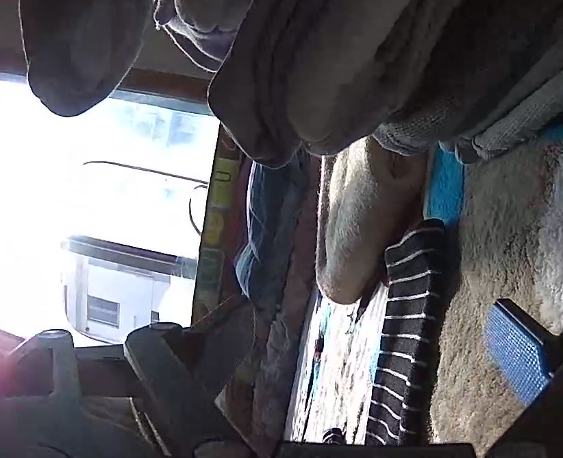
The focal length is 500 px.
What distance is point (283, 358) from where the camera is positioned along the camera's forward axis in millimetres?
1516

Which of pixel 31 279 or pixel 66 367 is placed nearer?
pixel 66 367

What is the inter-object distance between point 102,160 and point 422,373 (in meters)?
1.994

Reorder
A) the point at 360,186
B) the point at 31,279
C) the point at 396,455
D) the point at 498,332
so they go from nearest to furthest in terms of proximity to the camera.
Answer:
the point at 396,455
the point at 498,332
the point at 360,186
the point at 31,279

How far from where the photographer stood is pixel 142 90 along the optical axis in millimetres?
1885

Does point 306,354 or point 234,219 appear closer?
point 306,354

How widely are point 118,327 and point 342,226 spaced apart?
2.012m

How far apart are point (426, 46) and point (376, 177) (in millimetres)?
193

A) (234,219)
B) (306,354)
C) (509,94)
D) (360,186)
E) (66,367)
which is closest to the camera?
(66,367)

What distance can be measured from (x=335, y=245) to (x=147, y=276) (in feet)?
6.004

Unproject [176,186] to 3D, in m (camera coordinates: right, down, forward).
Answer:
(-0.424, -0.162, 2.017)

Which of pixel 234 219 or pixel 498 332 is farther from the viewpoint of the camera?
pixel 234 219

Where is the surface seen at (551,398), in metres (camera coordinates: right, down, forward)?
(0.040, 0.027, 0.067)

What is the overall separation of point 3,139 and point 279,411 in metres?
1.688

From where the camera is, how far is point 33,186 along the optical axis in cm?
212.6

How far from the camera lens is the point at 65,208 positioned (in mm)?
2129

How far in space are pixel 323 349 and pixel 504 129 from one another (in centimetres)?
59.7

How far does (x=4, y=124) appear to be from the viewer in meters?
2.075

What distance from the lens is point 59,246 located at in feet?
7.114

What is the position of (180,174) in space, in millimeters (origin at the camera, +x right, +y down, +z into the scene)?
(-397, -206, 1965)

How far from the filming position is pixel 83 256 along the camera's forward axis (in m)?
2.167

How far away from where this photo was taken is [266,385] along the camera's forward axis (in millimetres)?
1573

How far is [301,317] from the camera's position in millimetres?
1441
